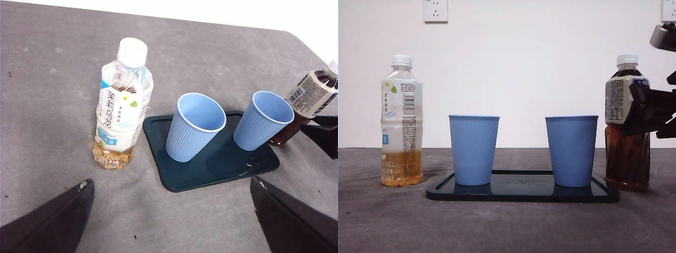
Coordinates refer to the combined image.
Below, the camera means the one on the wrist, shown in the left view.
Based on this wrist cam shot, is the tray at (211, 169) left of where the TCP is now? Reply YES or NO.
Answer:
NO
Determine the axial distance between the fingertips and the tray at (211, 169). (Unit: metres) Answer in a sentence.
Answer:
Counting only the direction the gripper points, the tray at (211, 169) is ahead of the jaw tips by 0.282 m.
